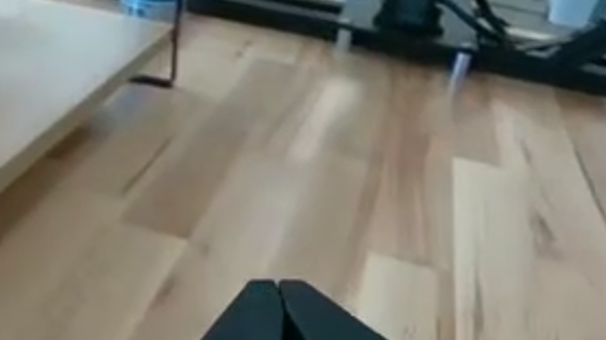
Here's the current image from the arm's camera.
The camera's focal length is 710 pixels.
| depth reading for the point at (x=55, y=295) | 29 centimeters |
| est. distance the point at (x=323, y=33) to the point at (x=101, y=203) | 38 centimeters |
| the point at (x=384, y=177) depth estimate | 45 centimeters |
| nearer of the point at (x=101, y=203) and the point at (x=229, y=9) | The point at (x=101, y=203) |
| greater camera distance (the point at (x=7, y=286), the point at (x=395, y=238)) | The point at (x=395, y=238) |
| depth reading for the point at (x=323, y=33) | 69 centimeters |
